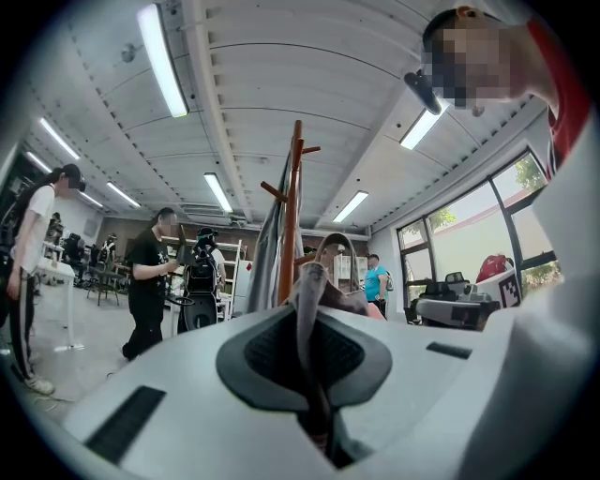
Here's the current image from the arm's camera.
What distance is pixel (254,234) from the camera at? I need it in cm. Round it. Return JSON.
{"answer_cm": 411}

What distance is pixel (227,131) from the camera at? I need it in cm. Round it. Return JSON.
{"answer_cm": 156}

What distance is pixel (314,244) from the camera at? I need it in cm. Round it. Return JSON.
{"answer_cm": 430}

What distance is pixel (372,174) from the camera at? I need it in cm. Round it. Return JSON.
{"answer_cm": 229}

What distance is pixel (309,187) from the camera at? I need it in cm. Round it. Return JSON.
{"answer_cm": 280}

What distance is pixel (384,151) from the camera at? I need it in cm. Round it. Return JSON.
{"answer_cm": 176}

